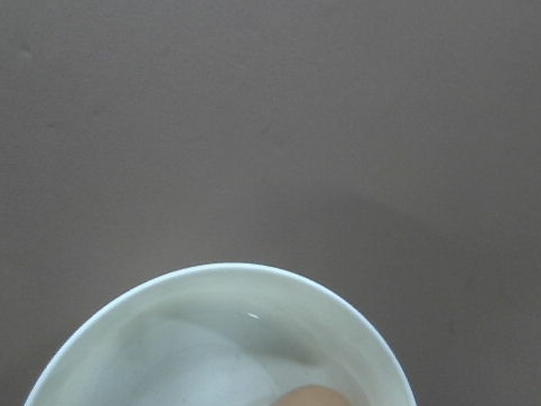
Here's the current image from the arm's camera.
Q1. How far does the surface at (483,60) lie from the point of view of this shot (cm)? Round it. Don't use digits.
A1. twenty-three centimetres

Q2. What's the straight distance from the surface at (505,247) over to the surface at (350,252) (cm)? Round it. Don't use digits.
A2. seven centimetres

Q3. What's the distance to the surface at (337,0) from the camera position (cm)? Round it. Don't use digits.
A3. twenty-one centimetres

Q4. depth of the surface at (309,3)
Answer in cm. Round it. Don't use digits.
A4. twenty-one centimetres

Q5. How much extra distance from the camera does the surface at (505,247) have compared with the surface at (188,224) (cm)? Round it. Don't use digits.
A5. three centimetres

Q6. How far would I have to move to get from the surface at (510,400) to the surface at (337,0) in a straight line (cm)? Round it. Don't use digits.
A6. eighteen centimetres

Q7. Distance of the surface at (350,252) from the lens (cm)? Round it. Don't use digits.
A7. twenty centimetres

Q8. Report the depth value at the surface at (510,400). Answer in cm. Round it. Don't use digits.
A8. twenty-two centimetres

